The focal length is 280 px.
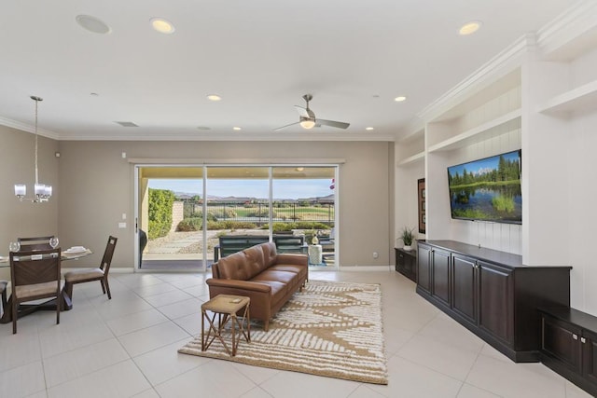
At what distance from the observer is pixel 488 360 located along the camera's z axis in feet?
8.84

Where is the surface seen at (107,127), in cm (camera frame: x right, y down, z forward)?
(-385, -145, 555)

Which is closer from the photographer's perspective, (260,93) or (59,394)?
(59,394)

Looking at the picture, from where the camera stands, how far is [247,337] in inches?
120

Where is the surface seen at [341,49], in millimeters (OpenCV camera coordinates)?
(439, -1511, 2787)

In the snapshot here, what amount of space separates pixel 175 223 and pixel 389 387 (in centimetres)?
559

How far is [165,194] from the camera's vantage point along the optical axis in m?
6.43

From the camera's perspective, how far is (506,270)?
2.77 m

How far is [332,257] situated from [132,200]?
4721 millimetres

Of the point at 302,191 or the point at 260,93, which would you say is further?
the point at 302,191

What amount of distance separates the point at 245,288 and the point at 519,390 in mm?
2703

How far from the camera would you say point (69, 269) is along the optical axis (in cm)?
609

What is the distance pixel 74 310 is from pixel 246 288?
2.77 m

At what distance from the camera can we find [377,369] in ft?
8.28

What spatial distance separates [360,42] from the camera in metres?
2.66

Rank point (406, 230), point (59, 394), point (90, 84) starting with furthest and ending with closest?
point (406, 230) > point (90, 84) > point (59, 394)

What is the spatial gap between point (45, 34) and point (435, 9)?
11.2 feet

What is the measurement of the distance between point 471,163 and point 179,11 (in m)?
3.96

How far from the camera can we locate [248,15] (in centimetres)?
226

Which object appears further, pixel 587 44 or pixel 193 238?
pixel 193 238

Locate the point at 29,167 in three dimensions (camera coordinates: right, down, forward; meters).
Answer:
(-5.29, -0.62, 5.41)

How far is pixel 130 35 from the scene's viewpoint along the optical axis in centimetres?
252

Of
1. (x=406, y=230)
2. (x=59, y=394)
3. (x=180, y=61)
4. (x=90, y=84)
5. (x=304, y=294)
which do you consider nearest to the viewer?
(x=59, y=394)
